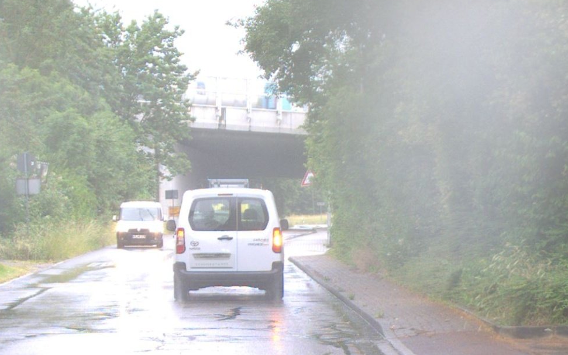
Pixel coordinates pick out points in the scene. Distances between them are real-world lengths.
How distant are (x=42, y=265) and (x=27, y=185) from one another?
12.1m

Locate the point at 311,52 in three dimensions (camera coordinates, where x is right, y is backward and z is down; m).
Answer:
(0.58, -41.95, -2.59)

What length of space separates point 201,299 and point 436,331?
917 cm

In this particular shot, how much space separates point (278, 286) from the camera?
3180cm

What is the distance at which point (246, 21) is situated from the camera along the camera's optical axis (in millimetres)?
42213

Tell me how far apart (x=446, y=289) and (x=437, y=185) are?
6.38m

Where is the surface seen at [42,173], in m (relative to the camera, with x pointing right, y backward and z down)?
(-7.11, -58.86, -0.11)

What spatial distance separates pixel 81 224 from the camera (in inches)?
2434

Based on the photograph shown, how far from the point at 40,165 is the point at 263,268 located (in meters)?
34.1

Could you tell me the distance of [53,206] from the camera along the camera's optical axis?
210 ft

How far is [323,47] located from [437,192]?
24.0ft

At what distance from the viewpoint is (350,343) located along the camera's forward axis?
2158 centimetres

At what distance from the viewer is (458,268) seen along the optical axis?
98.4 ft

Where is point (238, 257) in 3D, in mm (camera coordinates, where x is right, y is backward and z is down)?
(-719, -31494, 1239)

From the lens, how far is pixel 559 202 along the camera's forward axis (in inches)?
932

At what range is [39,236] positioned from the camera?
56955 mm

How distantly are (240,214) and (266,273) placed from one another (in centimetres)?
100

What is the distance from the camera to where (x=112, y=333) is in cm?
2305
